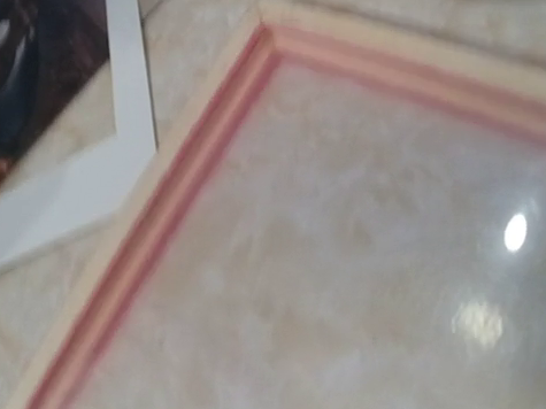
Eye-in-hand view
How far is the surface at [155, 167] located from the surface at [112, 215]?
Options: 10.5 centimeters | 4.9 centimeters
4.9 centimeters
What's the camera depth reading for the surface at [239, 238]?
Options: 8.3 centimeters | 15.0 centimeters | 26.9 centimeters
26.9 centimeters
how far away is the surface at [499, 46] from the camera in this shot
Options: 6.3 centimeters | 12.4 centimeters | 48.4 centimeters | 24.5 centimeters
24.5 centimeters
